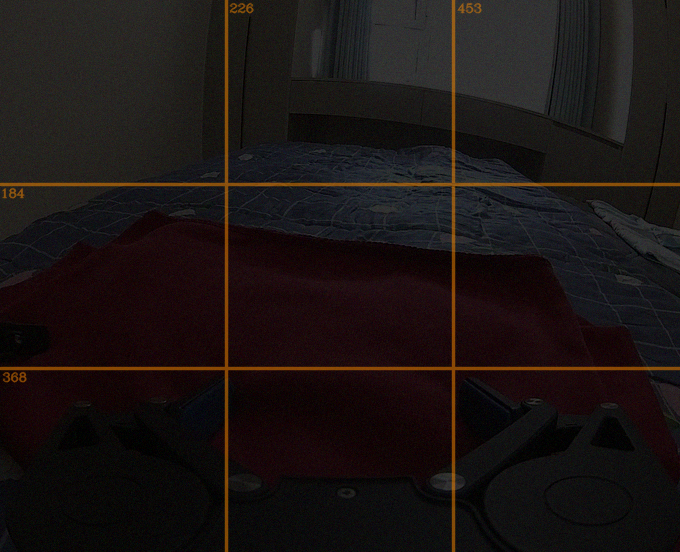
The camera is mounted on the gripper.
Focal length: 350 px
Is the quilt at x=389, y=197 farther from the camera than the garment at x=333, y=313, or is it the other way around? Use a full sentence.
Of the two, the quilt at x=389, y=197 and the garment at x=333, y=313, the farther is the quilt.
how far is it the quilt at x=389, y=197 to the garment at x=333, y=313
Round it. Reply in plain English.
Straight-line distance, the quilt at x=389, y=197 to the garment at x=333, y=313: 43 centimeters.
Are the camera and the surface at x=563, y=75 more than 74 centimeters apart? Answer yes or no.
yes
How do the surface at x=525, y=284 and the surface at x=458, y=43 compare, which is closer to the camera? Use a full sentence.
Of the surface at x=525, y=284 and the surface at x=458, y=43, the shallower in depth is the surface at x=525, y=284.
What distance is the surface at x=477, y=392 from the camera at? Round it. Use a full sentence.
The photo places the surface at x=477, y=392 at a depth of 12 centimeters.
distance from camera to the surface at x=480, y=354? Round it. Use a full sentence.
Along the camera's viewing axis, the surface at x=480, y=354 is 17 centimeters out.
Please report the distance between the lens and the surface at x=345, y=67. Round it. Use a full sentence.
The surface at x=345, y=67 has a depth from the camera of 187 centimeters.
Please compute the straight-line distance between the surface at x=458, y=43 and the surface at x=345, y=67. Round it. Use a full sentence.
The surface at x=458, y=43 and the surface at x=345, y=67 are 76 centimeters apart.
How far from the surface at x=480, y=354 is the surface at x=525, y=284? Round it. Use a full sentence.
The Euclidean distance from the surface at x=525, y=284 to the surface at x=480, y=354 measures 10 centimeters.
